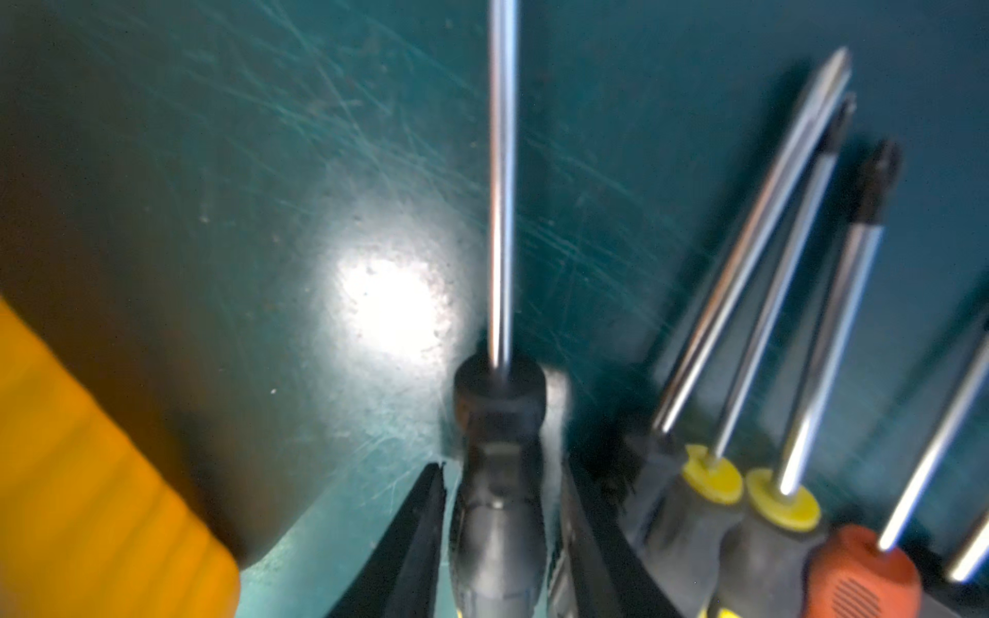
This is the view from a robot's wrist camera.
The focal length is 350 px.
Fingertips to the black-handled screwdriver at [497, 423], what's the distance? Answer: ~1.3 inches.
